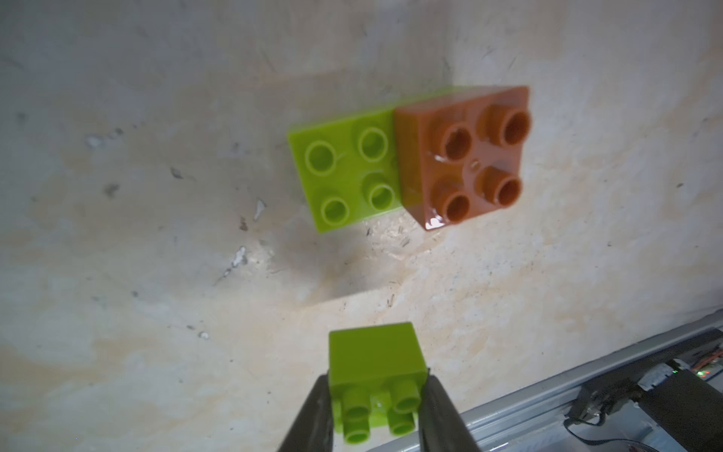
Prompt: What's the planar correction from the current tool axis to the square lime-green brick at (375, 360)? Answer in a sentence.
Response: It needs 0.002 m to the right and 0.016 m up.

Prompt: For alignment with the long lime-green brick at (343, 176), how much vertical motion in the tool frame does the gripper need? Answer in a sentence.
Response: Moving 0.068 m up aligns it.

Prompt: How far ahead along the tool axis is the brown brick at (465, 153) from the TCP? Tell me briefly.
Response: Something like 0.006 m.

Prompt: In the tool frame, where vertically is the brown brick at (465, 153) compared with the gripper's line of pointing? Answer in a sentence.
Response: That's 0.077 m up, gripper frame.

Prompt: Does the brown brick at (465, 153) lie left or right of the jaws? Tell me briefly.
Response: right

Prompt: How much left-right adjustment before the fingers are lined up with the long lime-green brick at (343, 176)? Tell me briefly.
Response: About 0.008 m to the left.

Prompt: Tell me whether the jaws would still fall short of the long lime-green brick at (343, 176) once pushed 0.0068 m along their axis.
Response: yes

